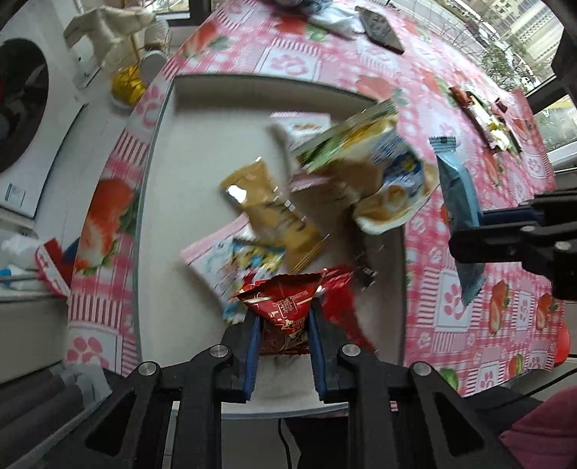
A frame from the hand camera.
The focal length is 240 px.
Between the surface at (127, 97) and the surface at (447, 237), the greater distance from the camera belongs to the surface at (127, 97).
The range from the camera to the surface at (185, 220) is 0.181 metres.
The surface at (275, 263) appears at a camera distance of 0.159 metres.
